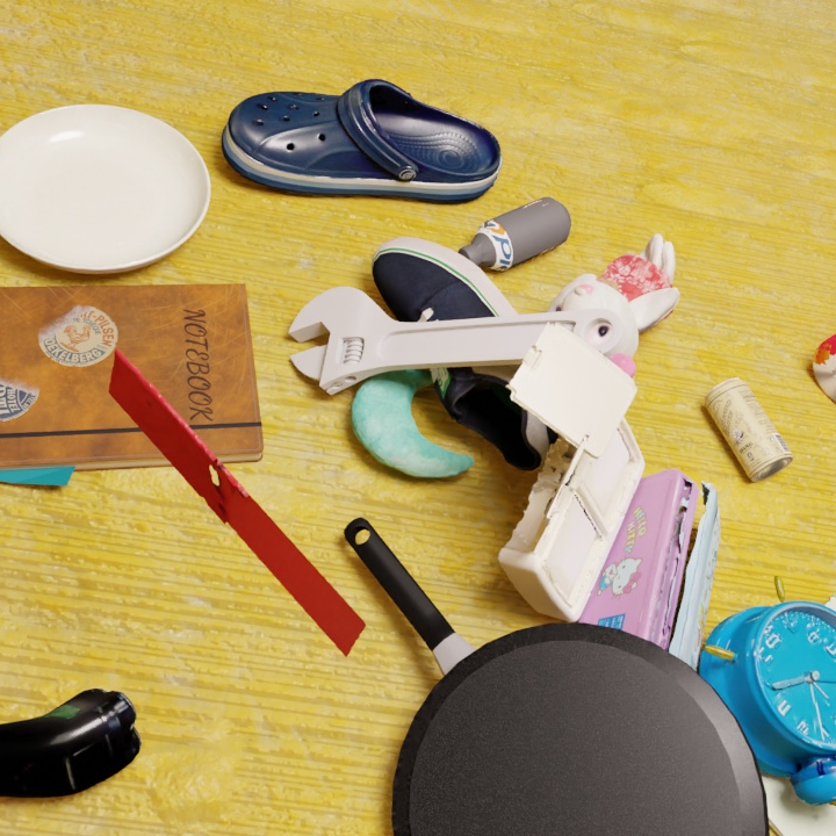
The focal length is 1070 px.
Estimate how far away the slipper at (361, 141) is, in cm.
94.2
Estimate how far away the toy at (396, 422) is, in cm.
81.9
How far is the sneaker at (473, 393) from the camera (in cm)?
82.3
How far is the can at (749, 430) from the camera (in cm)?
87.2
